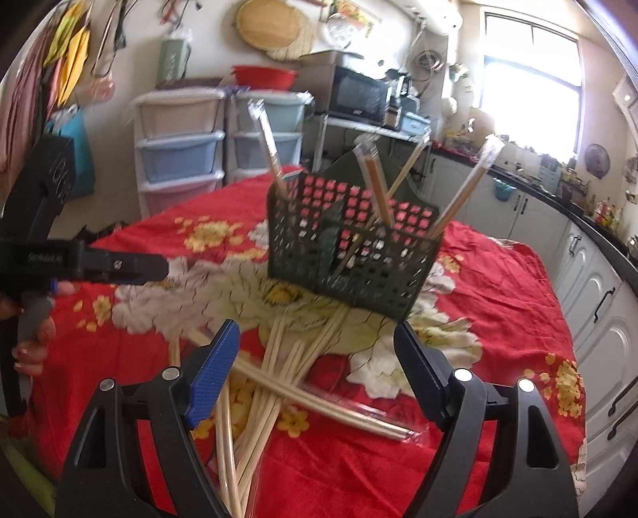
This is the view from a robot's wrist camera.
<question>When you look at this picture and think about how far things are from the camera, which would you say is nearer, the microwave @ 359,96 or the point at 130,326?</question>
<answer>the point at 130,326</answer>
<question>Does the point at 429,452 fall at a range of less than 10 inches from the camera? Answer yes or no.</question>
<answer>yes</answer>
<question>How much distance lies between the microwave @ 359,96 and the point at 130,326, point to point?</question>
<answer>50.2 inches</answer>
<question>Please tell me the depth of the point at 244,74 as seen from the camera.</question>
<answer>29.9 inches</answer>
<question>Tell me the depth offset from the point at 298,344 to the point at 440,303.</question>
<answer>3.0 inches</answer>
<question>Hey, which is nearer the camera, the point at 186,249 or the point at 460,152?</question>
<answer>the point at 186,249</answer>
